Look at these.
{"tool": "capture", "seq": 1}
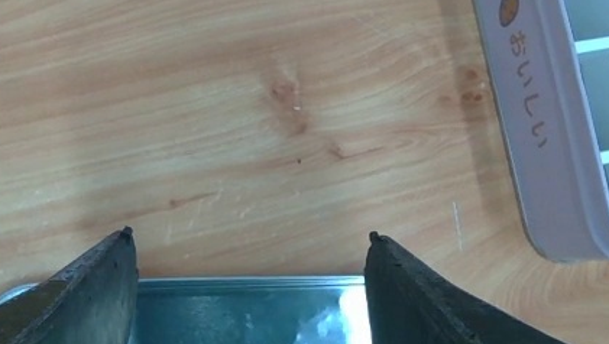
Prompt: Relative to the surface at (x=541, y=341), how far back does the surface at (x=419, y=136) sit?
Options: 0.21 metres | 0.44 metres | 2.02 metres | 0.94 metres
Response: 0.21 metres

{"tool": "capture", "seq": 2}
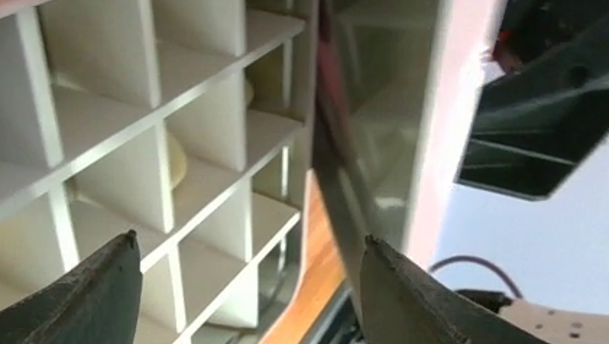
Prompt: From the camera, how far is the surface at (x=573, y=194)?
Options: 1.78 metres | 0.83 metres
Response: 0.83 metres

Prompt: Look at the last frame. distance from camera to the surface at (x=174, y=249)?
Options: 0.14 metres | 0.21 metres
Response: 0.21 metres

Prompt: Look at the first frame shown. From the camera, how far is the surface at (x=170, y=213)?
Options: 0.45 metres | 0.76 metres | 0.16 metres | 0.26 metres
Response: 0.26 metres

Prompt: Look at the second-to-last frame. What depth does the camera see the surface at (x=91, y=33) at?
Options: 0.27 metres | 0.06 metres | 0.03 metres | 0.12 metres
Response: 0.27 metres

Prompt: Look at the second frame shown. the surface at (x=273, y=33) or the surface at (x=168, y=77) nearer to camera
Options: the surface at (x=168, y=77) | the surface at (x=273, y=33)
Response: the surface at (x=168, y=77)

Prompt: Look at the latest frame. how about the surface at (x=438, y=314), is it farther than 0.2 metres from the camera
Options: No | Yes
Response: No

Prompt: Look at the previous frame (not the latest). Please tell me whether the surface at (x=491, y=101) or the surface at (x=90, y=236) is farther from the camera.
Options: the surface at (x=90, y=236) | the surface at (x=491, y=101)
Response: the surface at (x=491, y=101)

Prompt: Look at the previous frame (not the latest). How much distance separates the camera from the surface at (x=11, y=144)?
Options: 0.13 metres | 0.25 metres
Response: 0.25 metres

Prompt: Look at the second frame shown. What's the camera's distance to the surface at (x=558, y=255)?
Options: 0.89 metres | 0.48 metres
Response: 0.89 metres

